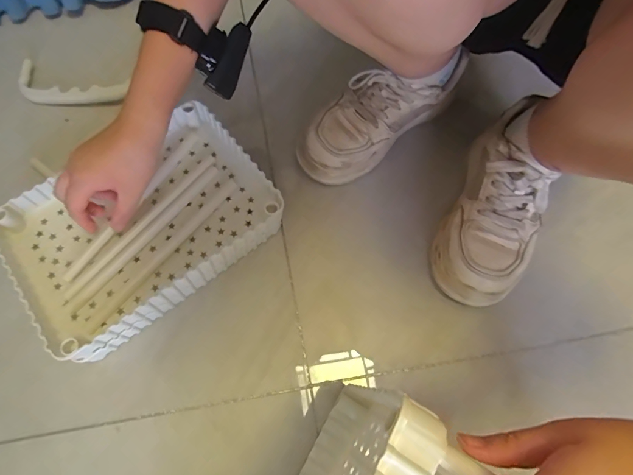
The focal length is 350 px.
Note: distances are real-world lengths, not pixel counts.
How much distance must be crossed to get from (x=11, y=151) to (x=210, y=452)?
0.492 metres

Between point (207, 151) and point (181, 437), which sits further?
point (207, 151)

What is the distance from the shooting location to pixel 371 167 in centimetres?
49.8

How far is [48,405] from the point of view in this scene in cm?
35.8

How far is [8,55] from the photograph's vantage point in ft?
1.730

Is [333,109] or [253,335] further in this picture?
[333,109]

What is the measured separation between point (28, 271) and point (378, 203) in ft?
1.418

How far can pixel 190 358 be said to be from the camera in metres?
0.387

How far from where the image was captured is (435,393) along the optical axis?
40.7cm

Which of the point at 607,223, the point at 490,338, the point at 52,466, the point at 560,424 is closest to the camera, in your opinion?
the point at 560,424

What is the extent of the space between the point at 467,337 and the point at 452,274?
0.080 meters

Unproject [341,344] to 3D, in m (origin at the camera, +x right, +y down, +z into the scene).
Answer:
(0.028, 0.126, 0.421)

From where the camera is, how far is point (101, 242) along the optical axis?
1.270 ft

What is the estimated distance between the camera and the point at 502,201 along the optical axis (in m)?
0.414

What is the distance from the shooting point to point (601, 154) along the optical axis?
27.1 centimetres

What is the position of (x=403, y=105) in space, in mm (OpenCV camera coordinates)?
(105, -162, 450)

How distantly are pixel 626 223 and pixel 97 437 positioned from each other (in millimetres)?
702

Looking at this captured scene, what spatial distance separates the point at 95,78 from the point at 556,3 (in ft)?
1.850

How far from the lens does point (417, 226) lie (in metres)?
0.485

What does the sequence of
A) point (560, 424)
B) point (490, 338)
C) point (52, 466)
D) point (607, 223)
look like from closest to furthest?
point (560, 424), point (52, 466), point (490, 338), point (607, 223)

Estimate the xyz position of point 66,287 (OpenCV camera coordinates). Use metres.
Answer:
(-0.278, 0.055, 0.367)

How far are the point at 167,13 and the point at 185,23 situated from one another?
0.019m

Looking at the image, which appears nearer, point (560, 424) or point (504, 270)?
point (560, 424)
